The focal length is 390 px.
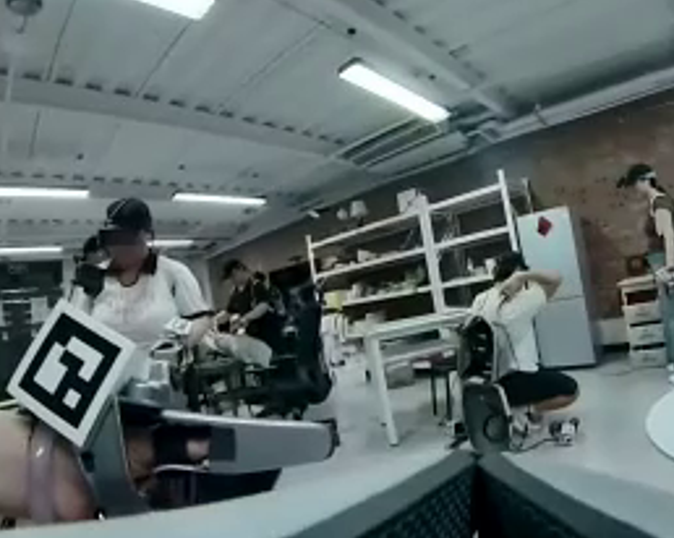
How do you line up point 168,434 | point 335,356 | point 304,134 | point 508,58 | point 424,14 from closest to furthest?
point 168,434 → point 424,14 → point 508,58 → point 304,134 → point 335,356

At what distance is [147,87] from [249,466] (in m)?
3.567

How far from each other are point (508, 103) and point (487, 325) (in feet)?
8.999

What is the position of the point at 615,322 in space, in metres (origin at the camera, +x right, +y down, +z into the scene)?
(2.632, 0.558, 3.144)

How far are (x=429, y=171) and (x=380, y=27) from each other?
100.59 inches

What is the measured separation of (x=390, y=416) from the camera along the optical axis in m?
2.550

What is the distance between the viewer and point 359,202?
4.909m

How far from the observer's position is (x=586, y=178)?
331.6cm

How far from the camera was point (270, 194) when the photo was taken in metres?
5.891

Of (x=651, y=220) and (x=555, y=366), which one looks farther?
(x=555, y=366)

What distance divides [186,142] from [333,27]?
87.59 inches

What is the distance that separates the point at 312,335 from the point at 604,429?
200.2 centimetres

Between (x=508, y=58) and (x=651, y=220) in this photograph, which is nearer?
(x=651, y=220)

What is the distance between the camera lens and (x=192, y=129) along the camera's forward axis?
3566 mm

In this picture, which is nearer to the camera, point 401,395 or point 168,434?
point 168,434

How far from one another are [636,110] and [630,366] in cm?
250.3

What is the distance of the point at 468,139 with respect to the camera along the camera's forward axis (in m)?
3.995

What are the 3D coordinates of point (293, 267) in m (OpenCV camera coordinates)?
(-0.610, -0.018, 5.831)

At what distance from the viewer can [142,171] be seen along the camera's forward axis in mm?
4754

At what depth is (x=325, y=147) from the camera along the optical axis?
4.539m

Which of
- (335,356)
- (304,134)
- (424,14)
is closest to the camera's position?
(424,14)

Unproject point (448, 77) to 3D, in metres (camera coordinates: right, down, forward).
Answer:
(0.829, -1.596, 2.975)

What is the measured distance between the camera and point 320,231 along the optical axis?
5.561m
